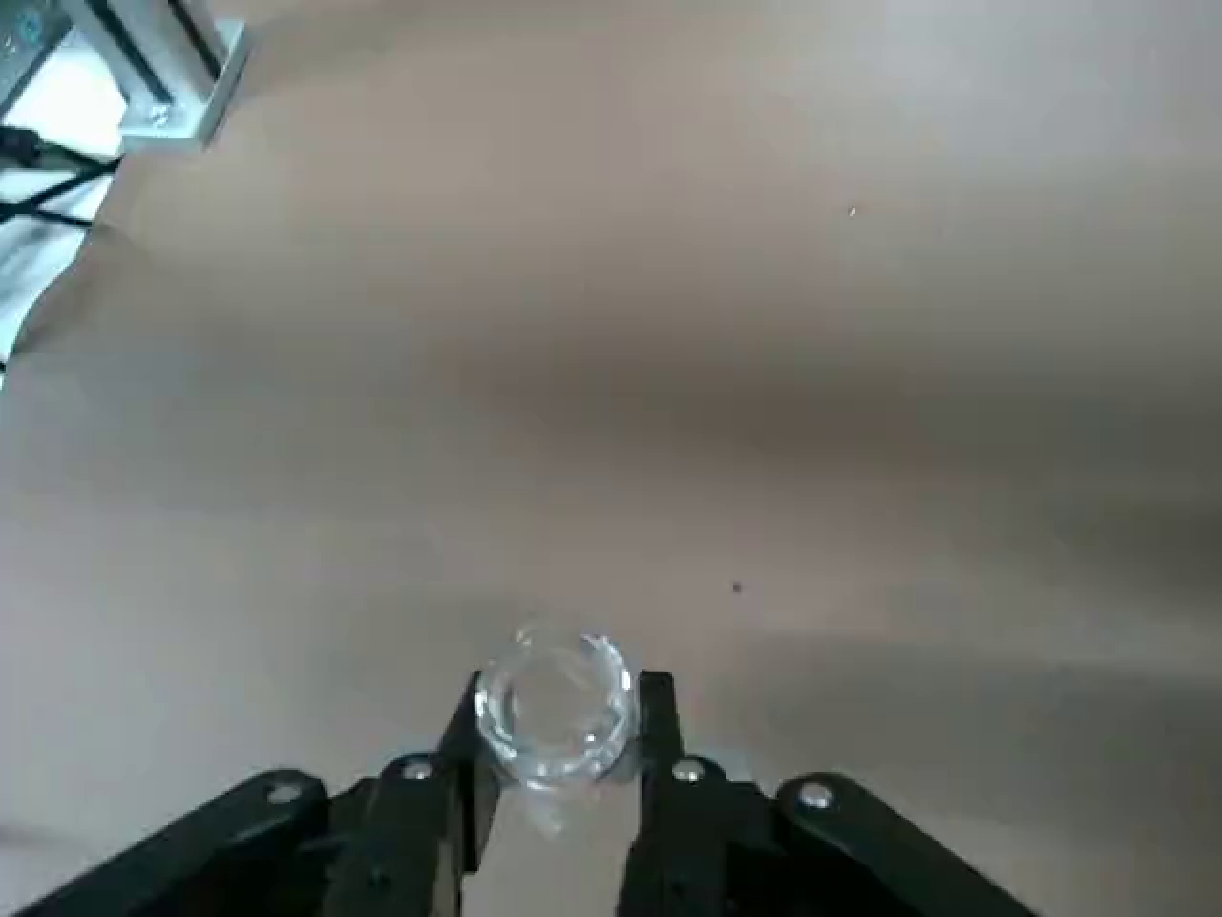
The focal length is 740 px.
The sample vial has a width of twenty-nine millimetres.
The camera is separated from the sample vial by one hundred thirty millimetres.
